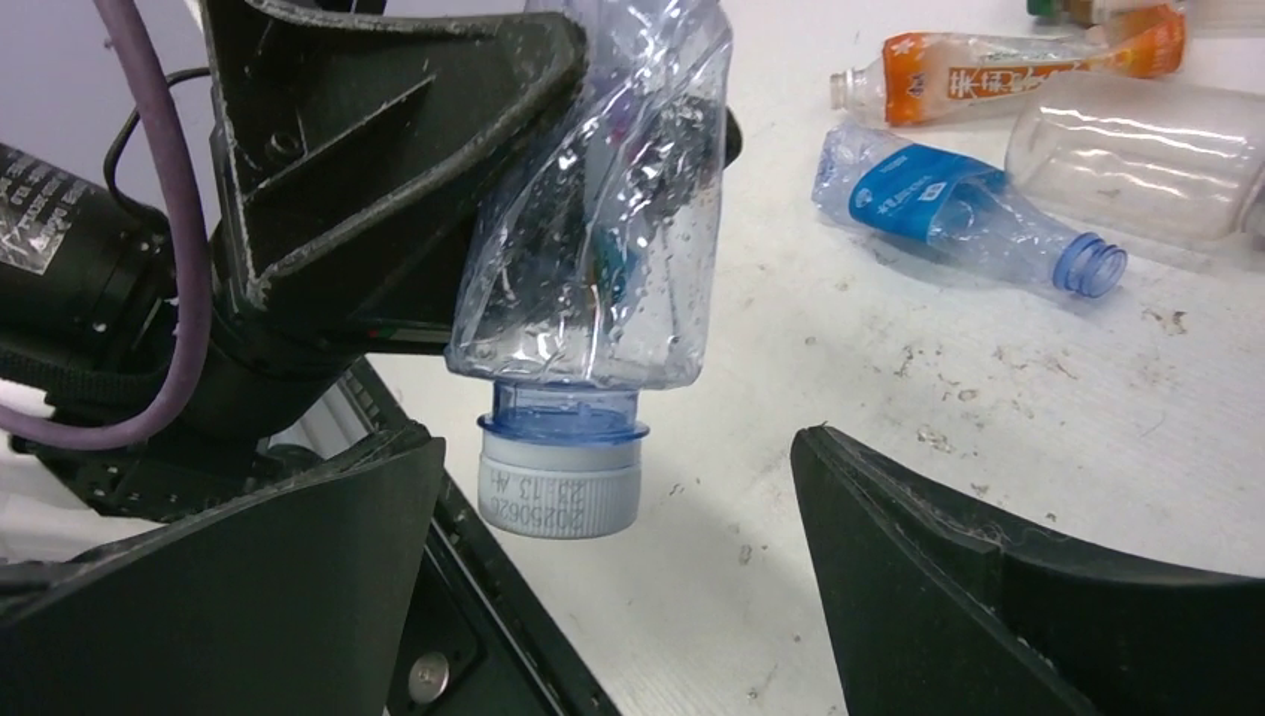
### For a two-finger grasp, how wide is the white bottle cap at pixel column 560, row 491? Tell me briefly.
Probably around 1.7 cm.

### What distance is the crushed blue-labelled bottle at pixel column 587, row 282 from the camera at? Tell me briefly.
Somewhere near 10.8 cm.

### Longest side of the white bottle cap at pixel column 560, row 491 — how long? Answer in a sentence.
It's about 3.0 cm long.

